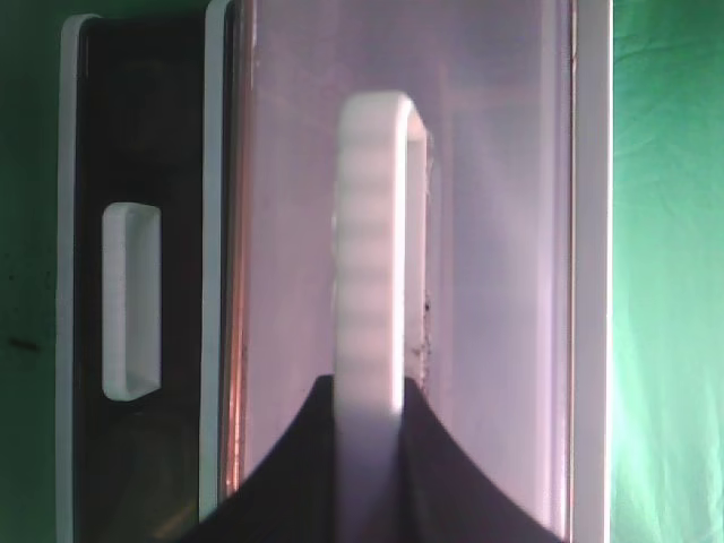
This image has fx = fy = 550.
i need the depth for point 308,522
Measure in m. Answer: Approximately 0.067 m.
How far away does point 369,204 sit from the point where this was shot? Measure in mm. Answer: Maybe 95 mm.
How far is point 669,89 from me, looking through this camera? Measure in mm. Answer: Around 453 mm.
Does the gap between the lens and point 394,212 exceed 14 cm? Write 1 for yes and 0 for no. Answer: 0
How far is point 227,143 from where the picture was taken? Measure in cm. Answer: Looks like 30.8 cm.
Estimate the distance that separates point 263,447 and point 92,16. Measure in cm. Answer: 27.0 cm
